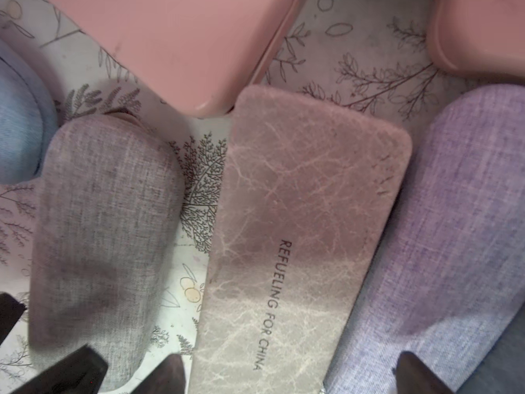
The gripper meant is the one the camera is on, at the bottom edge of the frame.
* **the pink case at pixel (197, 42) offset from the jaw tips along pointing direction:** 8.1 centimetres
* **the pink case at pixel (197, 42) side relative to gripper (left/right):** Left
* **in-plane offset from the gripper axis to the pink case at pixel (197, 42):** Left by 4.4 centimetres; up by 10.3 centimetres
